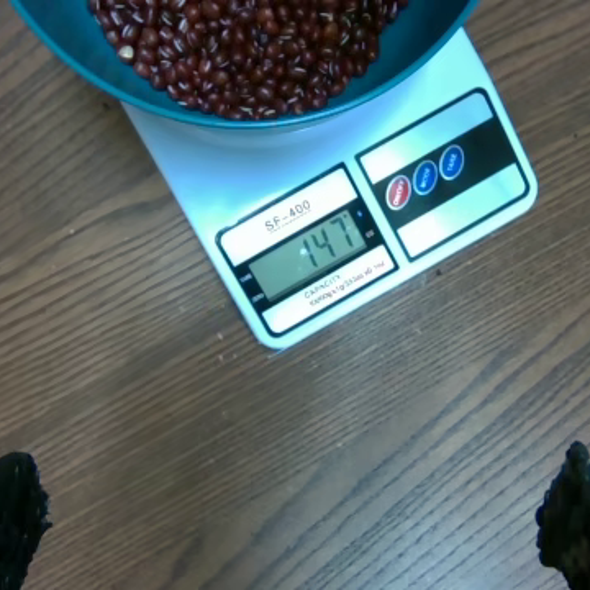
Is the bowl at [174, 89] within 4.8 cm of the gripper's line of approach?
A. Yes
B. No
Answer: B
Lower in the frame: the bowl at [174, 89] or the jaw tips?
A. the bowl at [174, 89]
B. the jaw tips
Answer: B
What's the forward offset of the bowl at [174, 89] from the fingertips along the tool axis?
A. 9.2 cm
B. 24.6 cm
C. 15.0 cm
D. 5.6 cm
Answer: C
